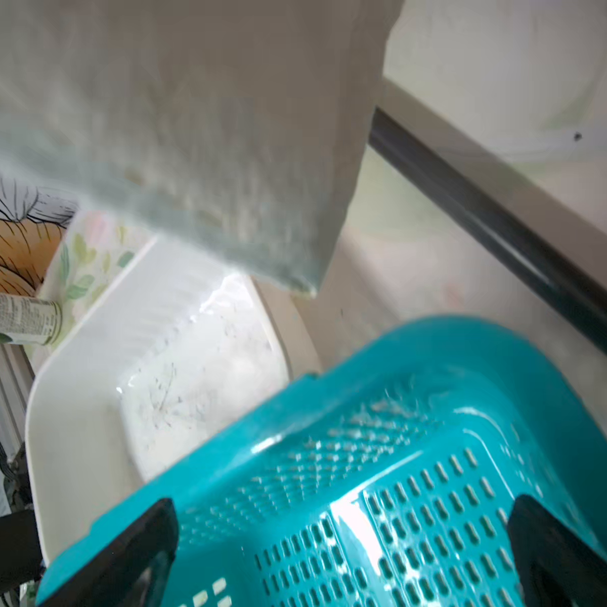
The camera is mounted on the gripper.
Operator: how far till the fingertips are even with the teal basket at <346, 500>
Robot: Close to 8.2 centimetres.
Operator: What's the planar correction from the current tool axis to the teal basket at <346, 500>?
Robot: Go 0.1 centimetres right and 10.5 centimetres down.
